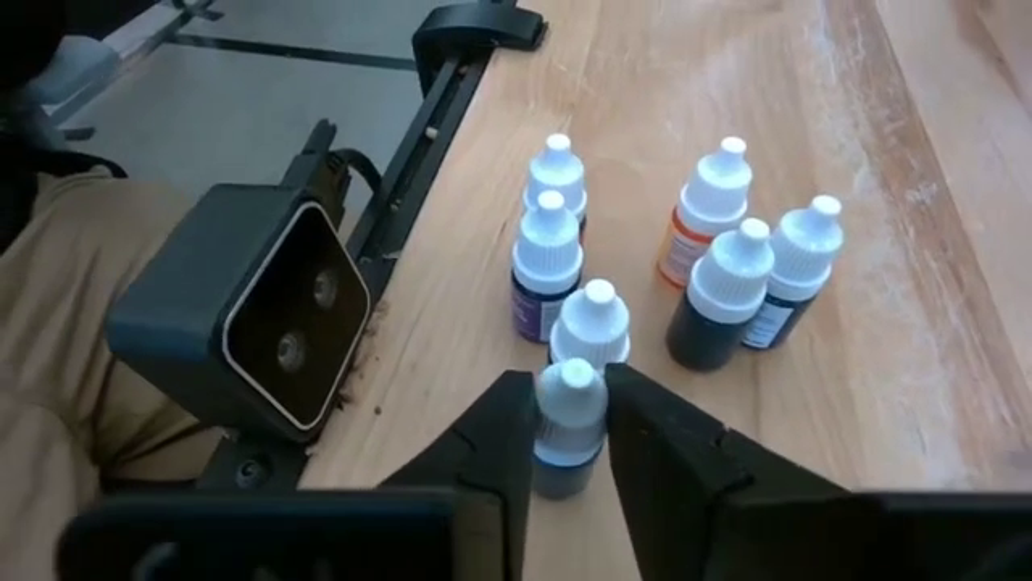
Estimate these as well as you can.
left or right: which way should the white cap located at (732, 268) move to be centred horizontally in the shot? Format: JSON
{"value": "left"}
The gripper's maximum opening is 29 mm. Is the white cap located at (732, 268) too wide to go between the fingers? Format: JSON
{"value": false}
